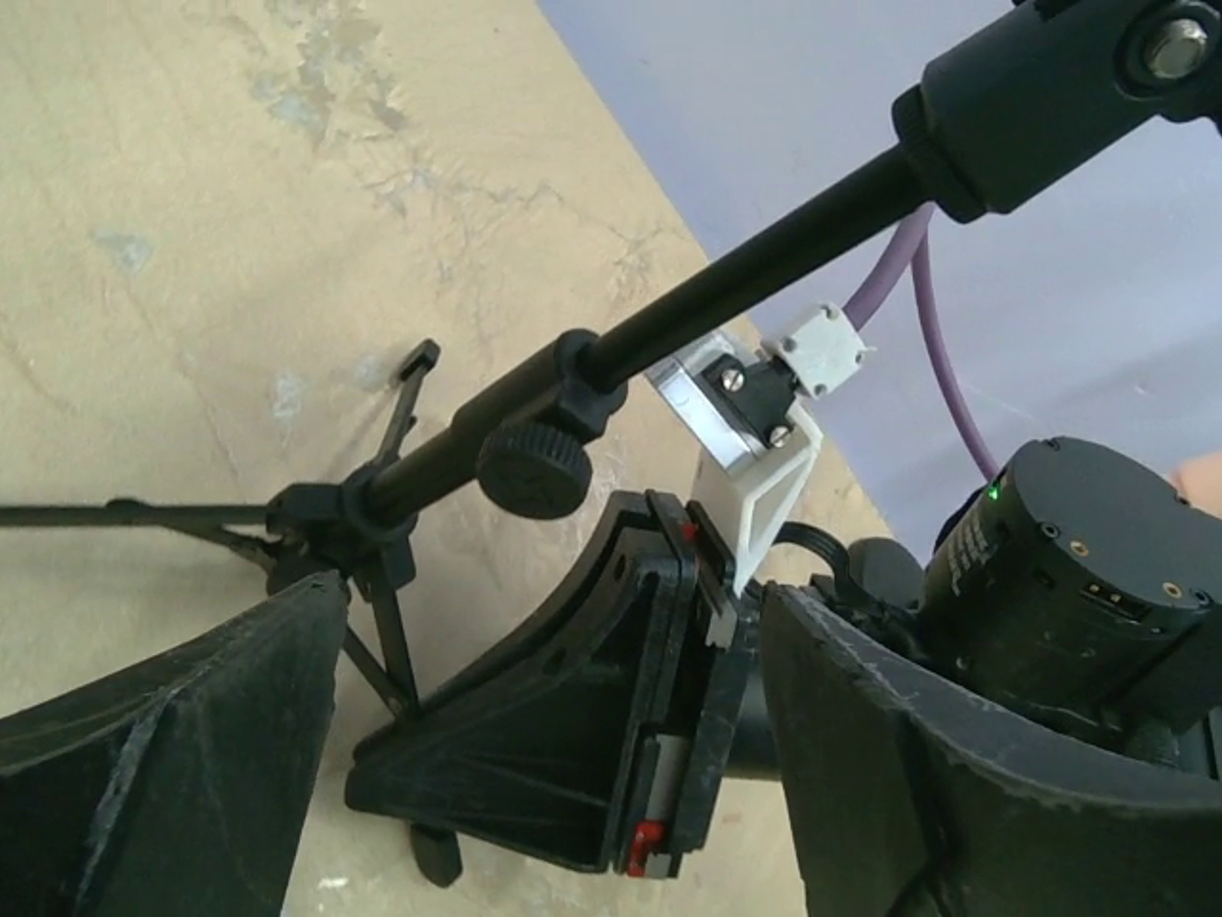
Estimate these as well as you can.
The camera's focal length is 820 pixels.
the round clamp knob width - 2.1 cm.
